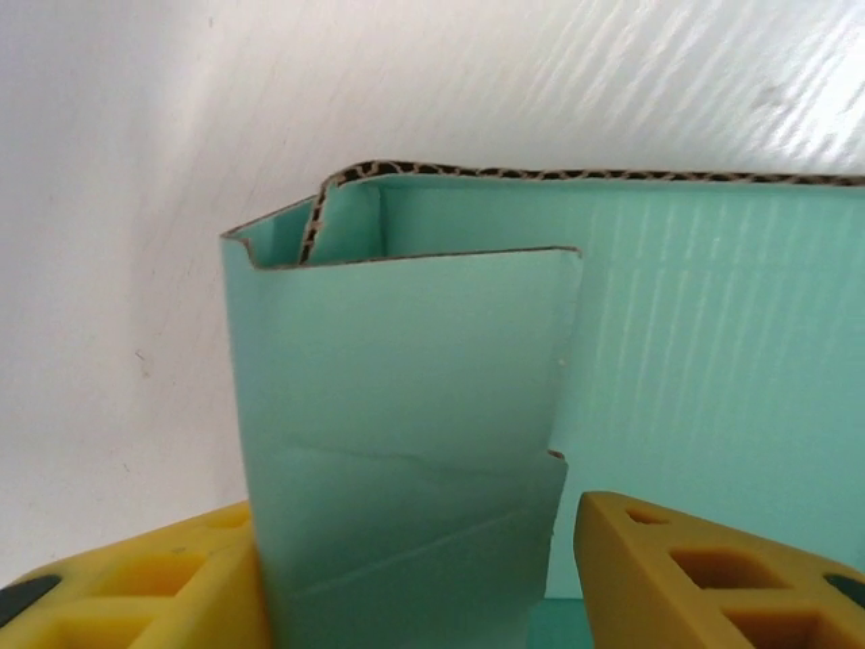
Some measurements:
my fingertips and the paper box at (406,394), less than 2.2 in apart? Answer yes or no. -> yes
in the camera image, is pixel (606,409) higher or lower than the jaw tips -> higher
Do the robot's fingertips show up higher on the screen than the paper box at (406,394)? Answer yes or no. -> no
